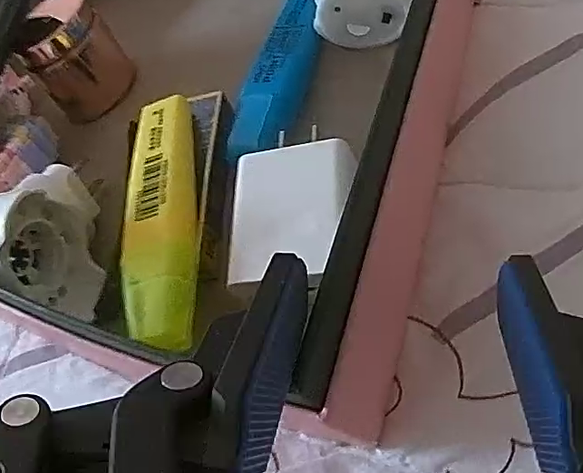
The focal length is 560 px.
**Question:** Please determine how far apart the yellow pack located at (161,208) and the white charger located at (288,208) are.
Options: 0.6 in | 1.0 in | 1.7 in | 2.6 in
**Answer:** 1.7 in

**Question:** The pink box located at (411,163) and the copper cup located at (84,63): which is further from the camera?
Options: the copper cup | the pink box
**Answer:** the copper cup

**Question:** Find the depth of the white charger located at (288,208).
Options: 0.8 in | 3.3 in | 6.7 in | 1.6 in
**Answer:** 6.7 in

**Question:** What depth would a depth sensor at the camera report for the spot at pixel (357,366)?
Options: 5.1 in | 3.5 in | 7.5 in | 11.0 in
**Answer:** 5.1 in

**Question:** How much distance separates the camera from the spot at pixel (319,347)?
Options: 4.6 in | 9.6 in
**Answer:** 4.6 in

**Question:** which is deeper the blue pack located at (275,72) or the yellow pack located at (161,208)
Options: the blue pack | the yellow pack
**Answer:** the blue pack

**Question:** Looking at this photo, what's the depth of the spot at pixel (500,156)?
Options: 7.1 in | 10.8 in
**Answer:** 7.1 in

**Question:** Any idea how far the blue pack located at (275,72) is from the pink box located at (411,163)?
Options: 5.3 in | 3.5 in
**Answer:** 3.5 in

